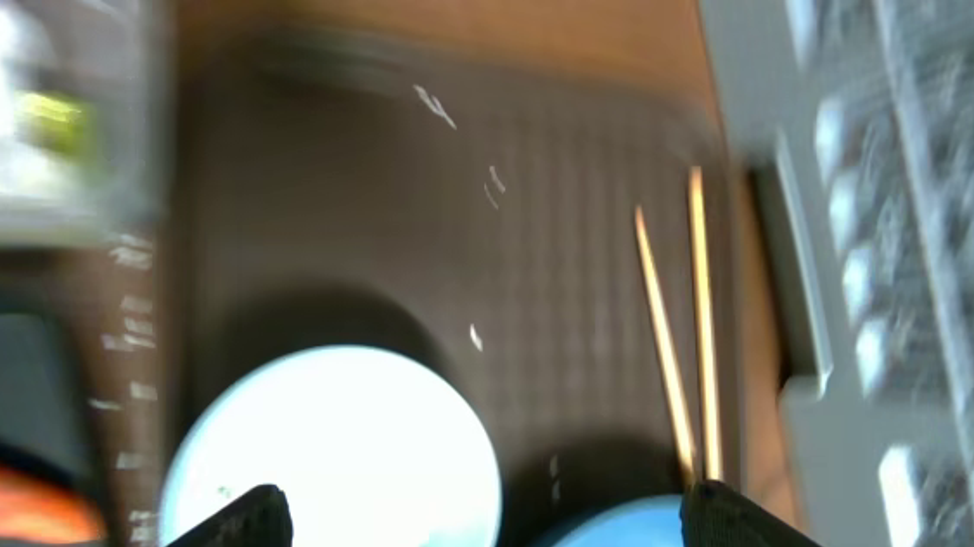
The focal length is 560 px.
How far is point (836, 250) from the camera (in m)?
0.308
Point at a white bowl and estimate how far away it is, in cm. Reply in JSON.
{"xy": [339, 424], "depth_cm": 23.9}
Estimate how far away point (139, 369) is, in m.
0.225
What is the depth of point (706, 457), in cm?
32.7
